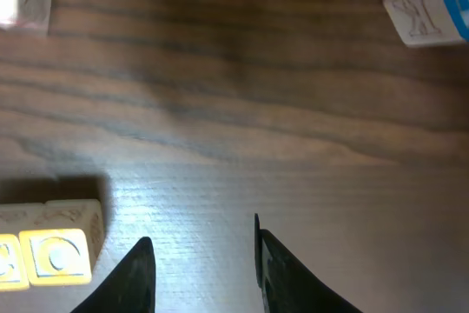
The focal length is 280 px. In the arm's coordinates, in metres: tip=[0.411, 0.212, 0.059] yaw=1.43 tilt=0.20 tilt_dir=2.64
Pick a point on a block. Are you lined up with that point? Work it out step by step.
Block: pixel (432, 22)
Going straight down, the gripper lands at: (189, 189)
Offset right in the image ≈ 0.104 m
Offset up in the image ≈ 0.084 m
Image right, in the arm's axes = (cos(yaw), sin(yaw)) = (cos(1.43), sin(1.43)) = (0.140, 0.990)
Image up, in the arm's axes = (-sin(yaw), cos(yaw)) = (-0.990, 0.140)
Move = offset right · image right + offset up · image up = 0.104 · (0.140, 0.990) + 0.084 · (-0.990, 0.140) = (-0.069, 0.115) m
Goal = tip + move = (0.411, 0.212) + (-0.069, 0.115) = (0.342, 0.327) m
Length of the move = √((-0.069)² + 0.115²) = 0.134 m
Lined up (within 0.02 m)? 0.134 ≥ 0.02, so no
